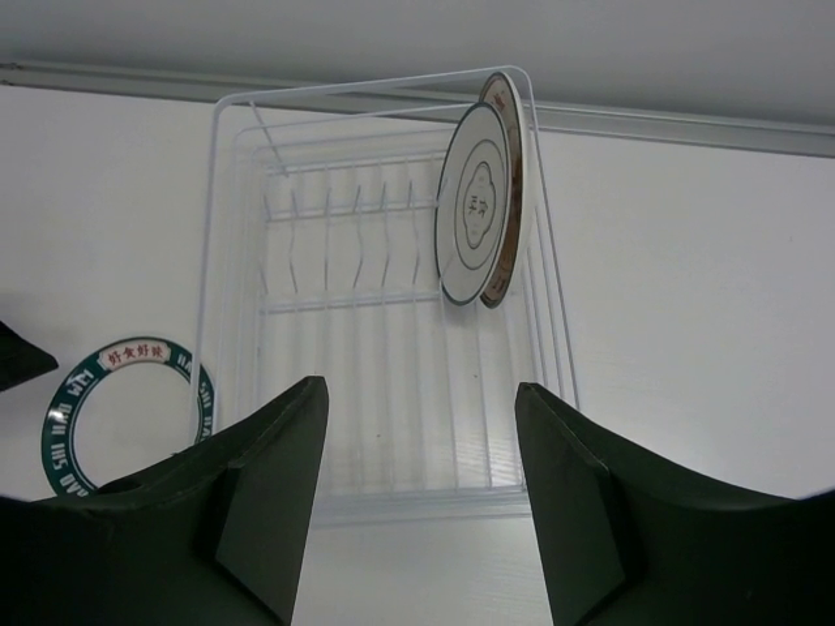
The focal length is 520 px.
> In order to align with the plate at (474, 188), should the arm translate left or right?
right
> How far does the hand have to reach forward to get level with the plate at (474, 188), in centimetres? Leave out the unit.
32.5
